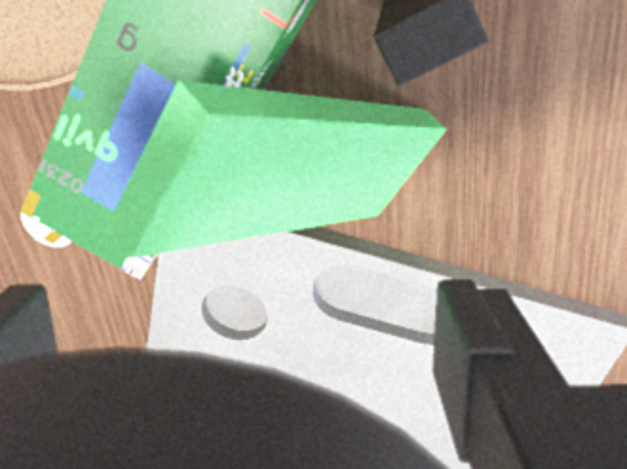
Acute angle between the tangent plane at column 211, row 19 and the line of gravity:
90°
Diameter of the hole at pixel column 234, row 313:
0.033 m
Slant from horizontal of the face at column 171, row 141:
35°
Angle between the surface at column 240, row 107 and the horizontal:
89°
